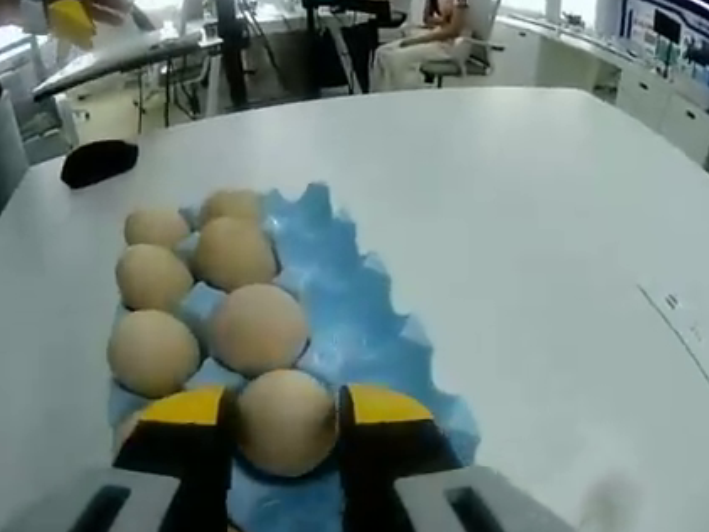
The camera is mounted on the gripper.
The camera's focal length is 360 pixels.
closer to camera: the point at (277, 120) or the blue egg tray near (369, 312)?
blue egg tray near (369, 312)
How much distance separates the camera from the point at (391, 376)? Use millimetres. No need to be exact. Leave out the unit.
159
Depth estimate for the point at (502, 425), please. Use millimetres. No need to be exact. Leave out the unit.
162
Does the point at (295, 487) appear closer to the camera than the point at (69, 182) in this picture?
yes
